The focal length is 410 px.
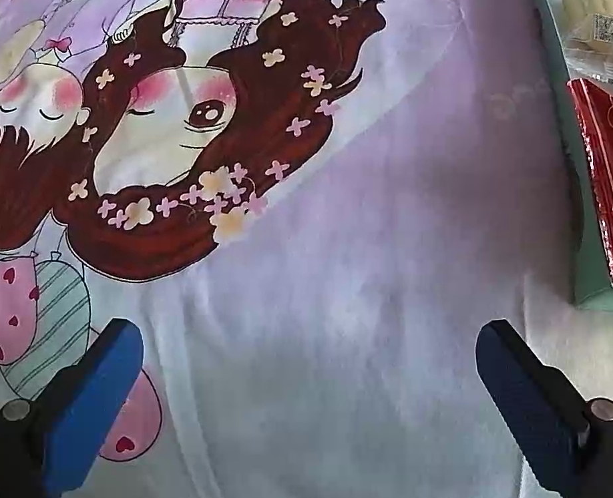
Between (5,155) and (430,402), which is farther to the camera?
(5,155)

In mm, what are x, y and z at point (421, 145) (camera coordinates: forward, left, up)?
(174, -51, 46)

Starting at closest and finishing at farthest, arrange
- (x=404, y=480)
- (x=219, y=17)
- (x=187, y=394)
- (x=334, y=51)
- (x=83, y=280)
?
1. (x=404, y=480)
2. (x=187, y=394)
3. (x=83, y=280)
4. (x=334, y=51)
5. (x=219, y=17)

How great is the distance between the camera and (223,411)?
0.493 ft

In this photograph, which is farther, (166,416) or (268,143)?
(268,143)

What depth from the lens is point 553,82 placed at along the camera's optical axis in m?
0.17

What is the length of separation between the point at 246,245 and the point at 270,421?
73 millimetres

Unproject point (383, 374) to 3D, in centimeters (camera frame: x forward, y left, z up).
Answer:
(14.7, -2.9, -4.8)

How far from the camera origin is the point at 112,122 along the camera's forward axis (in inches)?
8.02

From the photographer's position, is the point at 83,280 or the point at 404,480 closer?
the point at 404,480

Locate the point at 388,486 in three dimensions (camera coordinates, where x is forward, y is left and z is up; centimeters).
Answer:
(13.3, -3.0, -9.0)

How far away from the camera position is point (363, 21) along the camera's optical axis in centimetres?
20.1

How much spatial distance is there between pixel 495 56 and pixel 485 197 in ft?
0.28

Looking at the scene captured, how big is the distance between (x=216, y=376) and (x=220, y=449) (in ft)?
0.10

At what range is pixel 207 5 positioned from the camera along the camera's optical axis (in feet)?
0.72

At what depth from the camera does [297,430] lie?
14.5 centimetres

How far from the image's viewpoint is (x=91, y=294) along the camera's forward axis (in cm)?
17.1

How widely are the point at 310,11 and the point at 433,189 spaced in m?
0.13

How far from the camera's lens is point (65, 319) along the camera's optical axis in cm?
16.8

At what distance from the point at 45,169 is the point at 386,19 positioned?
214 mm

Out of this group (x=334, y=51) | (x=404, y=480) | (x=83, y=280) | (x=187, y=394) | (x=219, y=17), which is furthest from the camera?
(x=219, y=17)

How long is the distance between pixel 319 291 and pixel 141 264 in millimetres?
80

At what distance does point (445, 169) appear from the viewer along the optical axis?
0.17m
